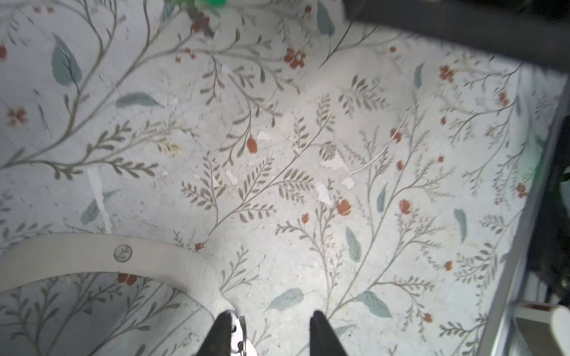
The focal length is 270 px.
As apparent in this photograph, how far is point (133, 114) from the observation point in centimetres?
16.0

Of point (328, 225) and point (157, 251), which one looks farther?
point (328, 225)

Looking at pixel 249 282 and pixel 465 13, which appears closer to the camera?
pixel 465 13

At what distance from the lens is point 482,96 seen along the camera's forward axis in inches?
11.21

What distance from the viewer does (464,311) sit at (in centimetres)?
22.1

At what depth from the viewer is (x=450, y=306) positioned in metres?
0.217

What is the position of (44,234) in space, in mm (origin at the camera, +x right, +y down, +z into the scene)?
(-127, 28, 133)

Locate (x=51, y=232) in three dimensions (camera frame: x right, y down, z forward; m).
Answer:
(-0.124, 0.027, 0.134)

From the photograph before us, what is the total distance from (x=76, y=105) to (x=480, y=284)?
1.055 ft

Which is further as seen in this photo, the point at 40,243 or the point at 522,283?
the point at 522,283

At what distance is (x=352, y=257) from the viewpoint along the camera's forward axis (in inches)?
7.69

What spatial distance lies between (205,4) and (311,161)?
13.5cm

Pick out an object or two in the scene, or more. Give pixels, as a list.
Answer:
- keyring [119, 255]

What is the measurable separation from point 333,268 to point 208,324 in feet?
0.289

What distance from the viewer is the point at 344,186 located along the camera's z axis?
0.205 metres

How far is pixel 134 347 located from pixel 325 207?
14.0 cm

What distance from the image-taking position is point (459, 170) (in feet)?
0.824

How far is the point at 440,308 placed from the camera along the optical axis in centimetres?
21.3
